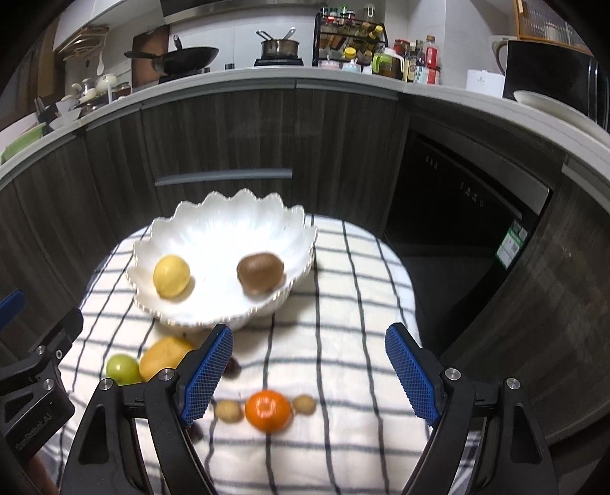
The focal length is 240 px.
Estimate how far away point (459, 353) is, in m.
0.46
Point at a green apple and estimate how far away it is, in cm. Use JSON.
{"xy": [122, 368], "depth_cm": 18.2}
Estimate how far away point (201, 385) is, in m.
0.07
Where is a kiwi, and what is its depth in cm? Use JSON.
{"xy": [260, 271], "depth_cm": 29.3}
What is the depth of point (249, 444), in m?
0.18
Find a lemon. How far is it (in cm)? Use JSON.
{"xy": [170, 275], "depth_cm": 28.1}
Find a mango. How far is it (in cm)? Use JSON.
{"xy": [164, 357], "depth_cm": 21.3}
